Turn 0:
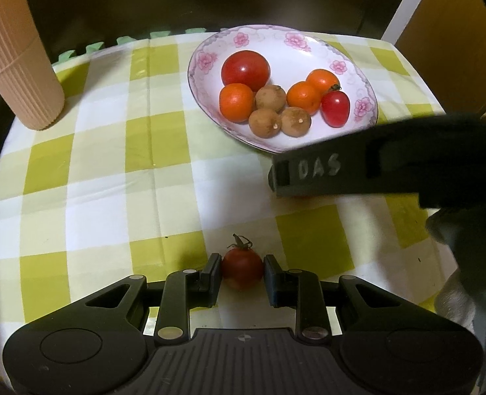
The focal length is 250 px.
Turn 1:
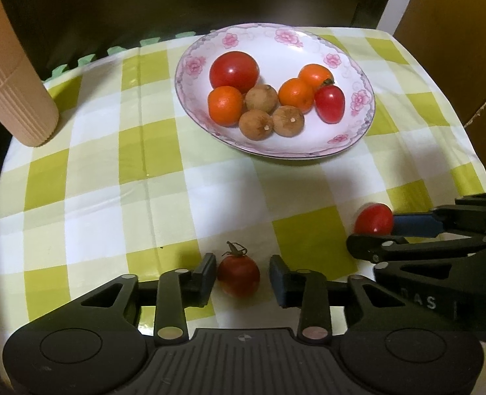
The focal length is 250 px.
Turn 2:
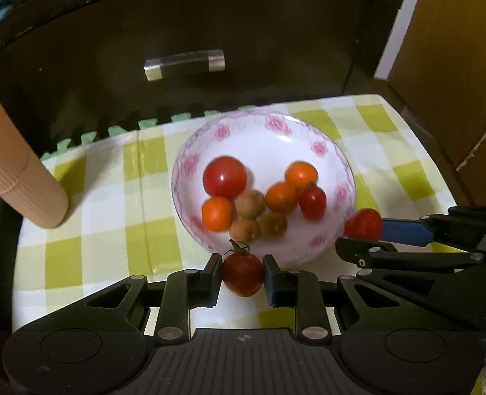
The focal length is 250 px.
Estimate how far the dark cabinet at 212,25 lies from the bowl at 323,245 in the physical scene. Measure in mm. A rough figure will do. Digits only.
251

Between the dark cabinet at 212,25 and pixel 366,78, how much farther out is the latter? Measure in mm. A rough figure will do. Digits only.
88

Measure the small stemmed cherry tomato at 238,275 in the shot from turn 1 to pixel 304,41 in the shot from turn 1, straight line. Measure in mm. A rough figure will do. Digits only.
248

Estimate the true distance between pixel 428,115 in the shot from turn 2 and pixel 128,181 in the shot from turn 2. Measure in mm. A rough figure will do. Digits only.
849

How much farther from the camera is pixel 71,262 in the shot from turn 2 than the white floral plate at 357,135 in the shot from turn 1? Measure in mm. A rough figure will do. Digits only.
34

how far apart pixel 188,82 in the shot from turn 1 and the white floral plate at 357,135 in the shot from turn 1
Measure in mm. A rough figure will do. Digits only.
148

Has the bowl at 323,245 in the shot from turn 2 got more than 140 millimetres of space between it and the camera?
Yep

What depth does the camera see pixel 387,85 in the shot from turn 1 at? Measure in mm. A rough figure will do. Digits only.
244

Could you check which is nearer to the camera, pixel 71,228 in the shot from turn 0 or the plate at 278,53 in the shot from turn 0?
pixel 71,228 in the shot from turn 0

